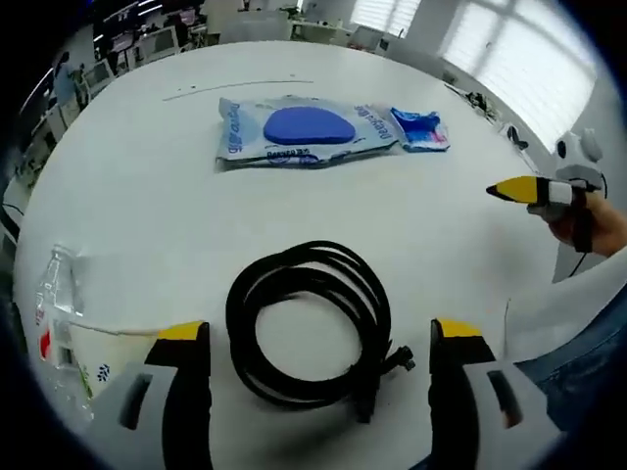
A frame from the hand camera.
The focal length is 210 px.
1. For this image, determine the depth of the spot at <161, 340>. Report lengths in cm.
6.2
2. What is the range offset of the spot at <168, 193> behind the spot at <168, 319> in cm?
4.6
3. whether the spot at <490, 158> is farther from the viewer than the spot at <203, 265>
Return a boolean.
true
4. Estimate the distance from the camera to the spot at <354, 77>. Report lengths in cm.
39.0
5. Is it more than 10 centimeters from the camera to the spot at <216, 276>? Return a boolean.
true
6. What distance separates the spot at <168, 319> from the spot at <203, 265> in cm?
4.9
